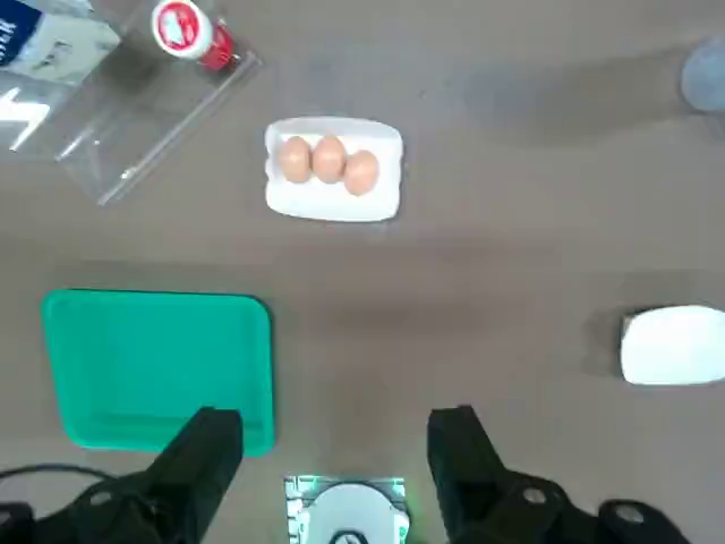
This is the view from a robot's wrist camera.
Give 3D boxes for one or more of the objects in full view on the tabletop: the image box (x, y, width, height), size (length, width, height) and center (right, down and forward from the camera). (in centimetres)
white object: [265, 117, 138, 105], [17.4, 12.8, 2.3], [-3.7, -13.4, 57.6] cm

